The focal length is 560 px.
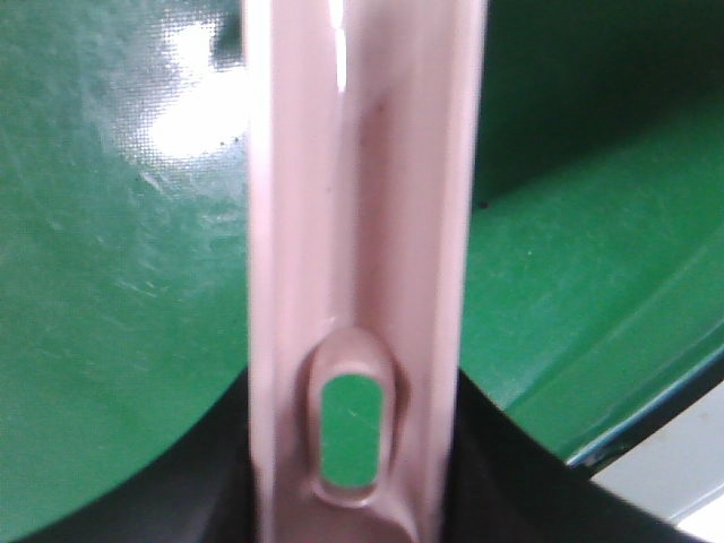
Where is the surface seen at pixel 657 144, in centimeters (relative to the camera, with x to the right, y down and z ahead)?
(8.8, -2.9, 15.7)

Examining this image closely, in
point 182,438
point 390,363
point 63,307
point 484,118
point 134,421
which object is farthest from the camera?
point 134,421

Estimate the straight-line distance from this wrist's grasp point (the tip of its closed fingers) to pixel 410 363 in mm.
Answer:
22

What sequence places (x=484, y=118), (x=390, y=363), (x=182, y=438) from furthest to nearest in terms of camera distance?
1. (x=484, y=118)
2. (x=390, y=363)
3. (x=182, y=438)

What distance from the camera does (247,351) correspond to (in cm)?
20.8

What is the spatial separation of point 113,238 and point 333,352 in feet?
0.36

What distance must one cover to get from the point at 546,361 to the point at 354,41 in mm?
139

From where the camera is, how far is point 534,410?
0.707 ft

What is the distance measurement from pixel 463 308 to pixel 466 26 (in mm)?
96

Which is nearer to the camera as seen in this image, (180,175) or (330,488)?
(330,488)

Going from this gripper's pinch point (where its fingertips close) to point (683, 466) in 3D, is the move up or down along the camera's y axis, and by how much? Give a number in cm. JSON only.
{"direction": "down", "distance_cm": 4.4}

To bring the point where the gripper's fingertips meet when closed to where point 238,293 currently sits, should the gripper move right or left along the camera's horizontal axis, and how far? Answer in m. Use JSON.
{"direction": "left", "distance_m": 0.037}

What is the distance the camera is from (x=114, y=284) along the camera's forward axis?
0.636 feet

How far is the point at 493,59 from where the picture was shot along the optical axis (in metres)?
0.15

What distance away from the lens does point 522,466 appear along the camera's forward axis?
0.241ft

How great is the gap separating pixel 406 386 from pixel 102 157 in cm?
12.1

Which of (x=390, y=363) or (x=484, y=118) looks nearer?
(x=390, y=363)

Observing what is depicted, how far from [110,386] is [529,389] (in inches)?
6.32

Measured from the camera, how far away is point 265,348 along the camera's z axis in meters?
0.10

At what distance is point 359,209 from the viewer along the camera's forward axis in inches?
4.66

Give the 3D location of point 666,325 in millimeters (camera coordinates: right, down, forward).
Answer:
(109, 26, 191)

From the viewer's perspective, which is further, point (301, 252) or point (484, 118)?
point (484, 118)

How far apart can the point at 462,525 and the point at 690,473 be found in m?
0.17

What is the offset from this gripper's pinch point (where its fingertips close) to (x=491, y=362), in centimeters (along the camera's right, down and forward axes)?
(5.3, 1.1, 8.2)

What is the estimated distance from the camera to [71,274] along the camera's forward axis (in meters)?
0.19

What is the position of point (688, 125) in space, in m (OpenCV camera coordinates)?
(0.094, -0.034, 0.154)

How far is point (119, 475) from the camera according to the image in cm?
24.9
